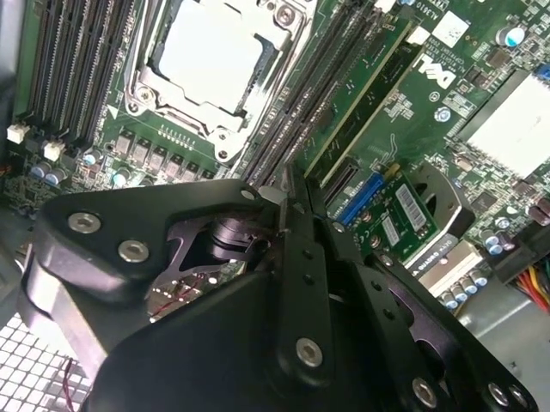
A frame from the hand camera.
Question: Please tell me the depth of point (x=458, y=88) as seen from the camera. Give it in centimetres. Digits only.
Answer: 17.6

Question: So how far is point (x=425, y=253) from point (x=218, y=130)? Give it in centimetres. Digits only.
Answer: 12.3

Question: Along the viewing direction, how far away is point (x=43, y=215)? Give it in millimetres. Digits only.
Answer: 70

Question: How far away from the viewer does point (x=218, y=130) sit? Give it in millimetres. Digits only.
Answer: 191

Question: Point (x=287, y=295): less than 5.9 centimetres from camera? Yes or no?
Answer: no

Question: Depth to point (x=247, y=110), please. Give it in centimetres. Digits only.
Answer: 18.4

